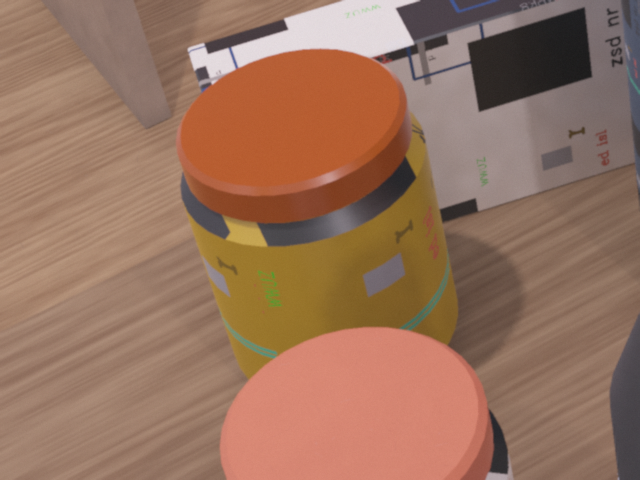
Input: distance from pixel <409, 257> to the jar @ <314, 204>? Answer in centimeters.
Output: 4.4 centimetres
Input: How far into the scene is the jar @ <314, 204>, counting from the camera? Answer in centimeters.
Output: 47.3 centimetres
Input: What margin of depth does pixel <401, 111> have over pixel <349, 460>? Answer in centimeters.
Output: 11.9 centimetres
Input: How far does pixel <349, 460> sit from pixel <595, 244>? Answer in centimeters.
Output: 22.8 centimetres
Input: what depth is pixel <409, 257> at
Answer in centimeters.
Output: 50.0 centimetres
